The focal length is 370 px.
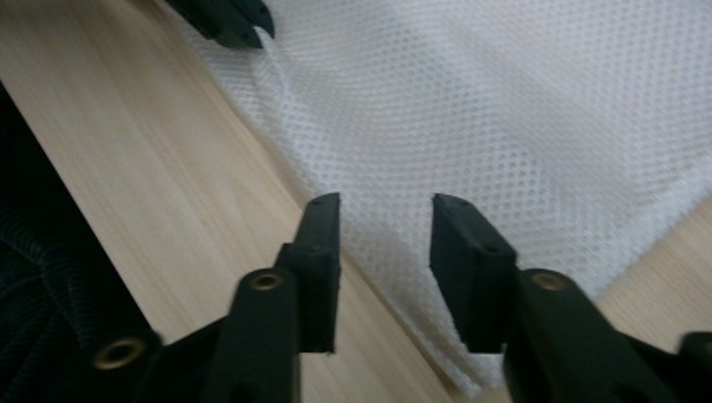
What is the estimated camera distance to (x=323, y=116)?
171mm

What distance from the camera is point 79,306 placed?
0.548ft

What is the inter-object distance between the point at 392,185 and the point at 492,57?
0.078 metres

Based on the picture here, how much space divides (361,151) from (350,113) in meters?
0.020

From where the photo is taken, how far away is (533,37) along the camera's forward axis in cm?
17.0

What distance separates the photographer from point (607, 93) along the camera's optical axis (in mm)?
162

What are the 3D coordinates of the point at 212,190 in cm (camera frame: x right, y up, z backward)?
(-6.6, 0.5, -16.8)

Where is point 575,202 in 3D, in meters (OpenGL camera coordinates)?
(0.093, -0.001, -0.153)

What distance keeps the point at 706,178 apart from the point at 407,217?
0.404 feet

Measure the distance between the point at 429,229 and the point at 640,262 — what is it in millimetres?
85

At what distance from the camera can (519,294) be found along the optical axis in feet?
0.225

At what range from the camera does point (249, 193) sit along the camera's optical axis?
0.546 ft

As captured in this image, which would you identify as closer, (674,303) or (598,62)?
(674,303)

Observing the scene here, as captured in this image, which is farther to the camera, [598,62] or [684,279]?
[598,62]

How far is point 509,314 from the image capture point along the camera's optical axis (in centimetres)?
7.4

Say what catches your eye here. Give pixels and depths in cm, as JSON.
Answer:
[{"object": "cloth", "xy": [504, 108], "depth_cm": 16.5}]

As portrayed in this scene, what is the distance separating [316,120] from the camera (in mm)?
171
